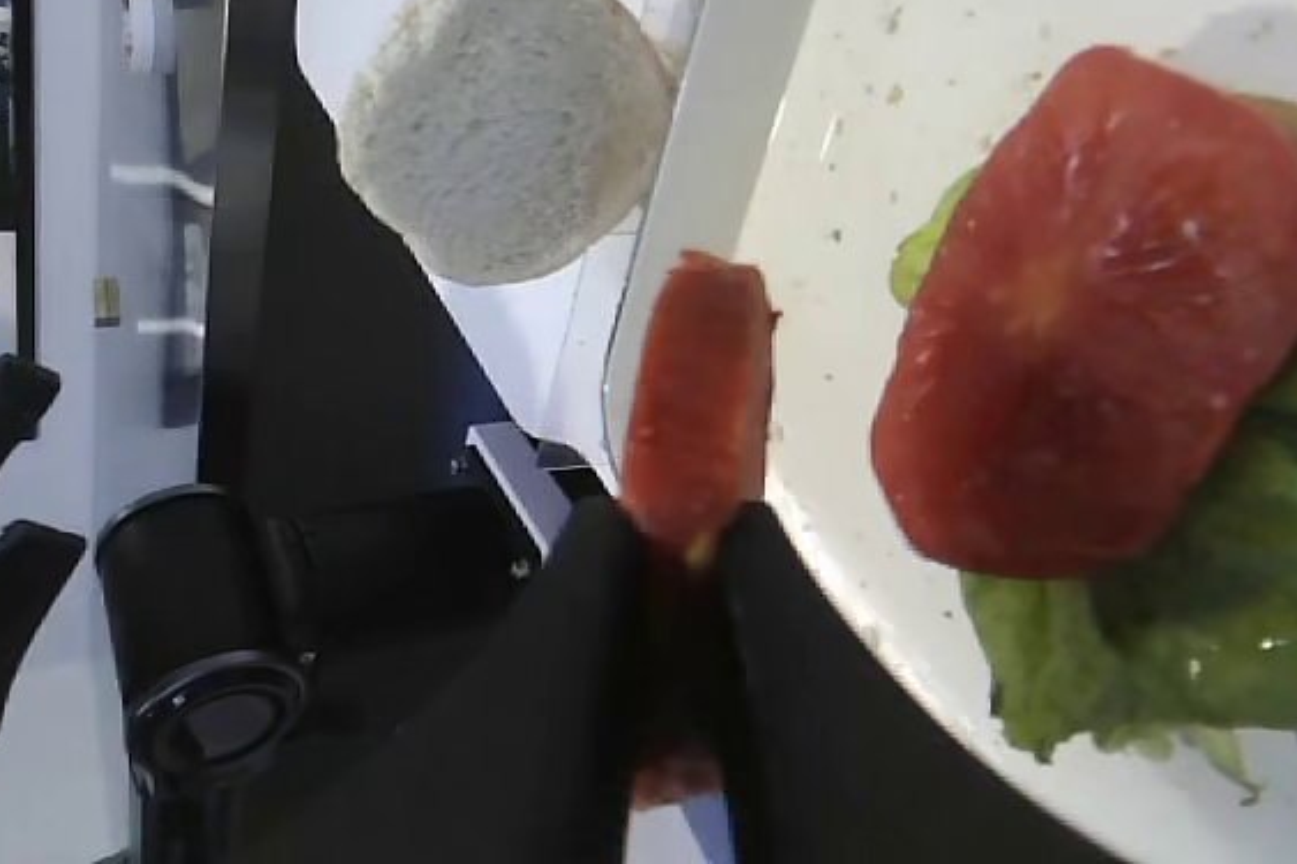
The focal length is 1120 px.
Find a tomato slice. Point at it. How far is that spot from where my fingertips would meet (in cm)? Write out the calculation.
Where the fingertips would meet: at (676, 587), depth ~ 11.9 cm
Tomato slice: at (1120, 286), depth ~ 15.5 cm
Forward = object depth - fingertip depth = 15.5 - 11.9 = 3.6 cm
Right of the fingertips ~ 6.1 cm
Down from the fingertips ~ -3.2 cm
Total distance = sqrt(forward**2 + right**2 + down**2) = sqrt(3.6**2 + 6.1**2 + (-3.2)**2) = 7.8 cm
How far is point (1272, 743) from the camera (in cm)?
17.3
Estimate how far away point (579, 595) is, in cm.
9.4
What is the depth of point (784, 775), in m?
0.07
